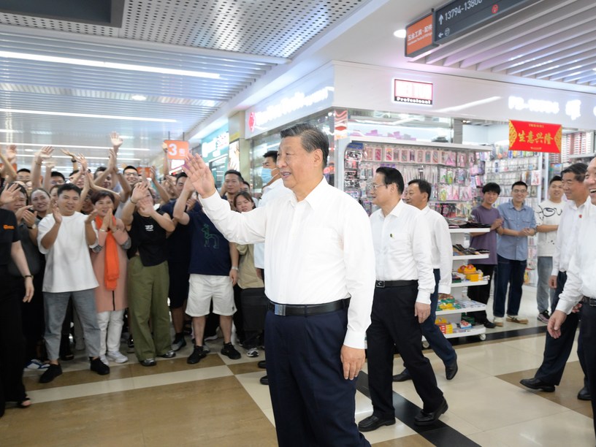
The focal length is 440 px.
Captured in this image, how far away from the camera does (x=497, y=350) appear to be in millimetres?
4755

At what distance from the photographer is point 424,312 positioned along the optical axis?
9.31 ft

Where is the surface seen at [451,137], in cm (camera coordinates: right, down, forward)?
(242, -135, 701)

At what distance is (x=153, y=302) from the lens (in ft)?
14.4

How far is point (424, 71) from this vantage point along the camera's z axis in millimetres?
6608

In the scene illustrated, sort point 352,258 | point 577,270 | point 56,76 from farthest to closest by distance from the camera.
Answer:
point 56,76 > point 577,270 > point 352,258

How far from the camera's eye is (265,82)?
7.31m

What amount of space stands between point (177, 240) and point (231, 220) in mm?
2837

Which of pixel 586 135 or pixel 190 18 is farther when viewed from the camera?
pixel 586 135

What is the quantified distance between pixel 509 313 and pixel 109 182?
18.7 ft

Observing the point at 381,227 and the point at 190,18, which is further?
the point at 190,18

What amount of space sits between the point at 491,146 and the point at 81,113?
29.6ft

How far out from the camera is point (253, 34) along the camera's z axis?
5.46 metres

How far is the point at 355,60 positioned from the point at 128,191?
3455 mm

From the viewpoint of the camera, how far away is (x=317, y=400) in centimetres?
186

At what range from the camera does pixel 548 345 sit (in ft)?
12.0

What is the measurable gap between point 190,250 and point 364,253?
129 inches

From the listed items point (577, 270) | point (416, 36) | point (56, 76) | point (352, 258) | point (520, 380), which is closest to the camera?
point (352, 258)

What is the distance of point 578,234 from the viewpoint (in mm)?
2707

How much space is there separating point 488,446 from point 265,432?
55.8 inches

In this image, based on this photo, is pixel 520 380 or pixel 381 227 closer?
pixel 381 227

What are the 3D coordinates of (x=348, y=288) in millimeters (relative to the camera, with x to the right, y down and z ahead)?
(215, 282, 1917)

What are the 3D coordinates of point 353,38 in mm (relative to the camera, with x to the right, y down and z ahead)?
(648, -2178, 5234)
